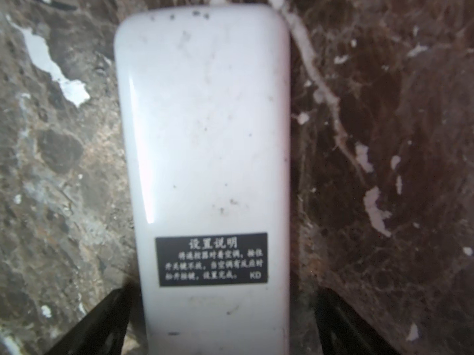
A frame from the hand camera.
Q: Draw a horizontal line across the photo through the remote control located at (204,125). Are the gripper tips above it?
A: No.
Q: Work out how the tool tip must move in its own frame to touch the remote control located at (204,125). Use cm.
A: That's 0.4 centimetres to the left, 7.0 centimetres up and 0.5 centimetres forward.
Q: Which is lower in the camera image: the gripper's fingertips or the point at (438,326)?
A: In the camera image, the point at (438,326) appears lower than the gripper's fingertips.
